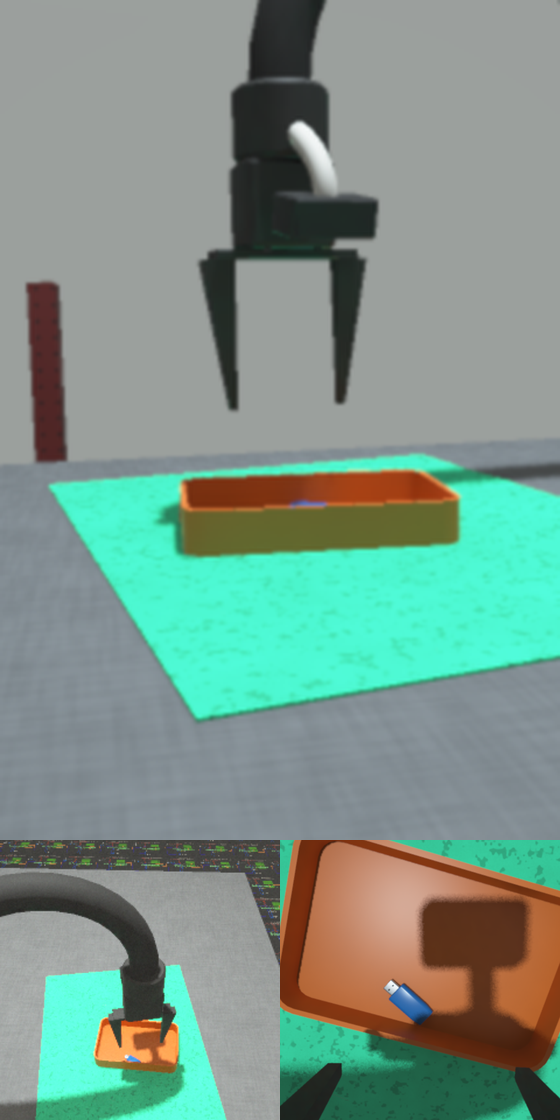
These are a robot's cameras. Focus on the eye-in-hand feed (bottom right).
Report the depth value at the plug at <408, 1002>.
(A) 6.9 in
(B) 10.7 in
A
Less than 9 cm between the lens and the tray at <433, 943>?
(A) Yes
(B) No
B
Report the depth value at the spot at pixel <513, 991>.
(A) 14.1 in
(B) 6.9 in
B
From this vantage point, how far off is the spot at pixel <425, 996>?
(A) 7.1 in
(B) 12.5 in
A
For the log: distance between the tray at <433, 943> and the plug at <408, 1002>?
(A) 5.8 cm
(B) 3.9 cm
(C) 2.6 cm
B
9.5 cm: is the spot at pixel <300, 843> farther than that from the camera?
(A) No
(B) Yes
B
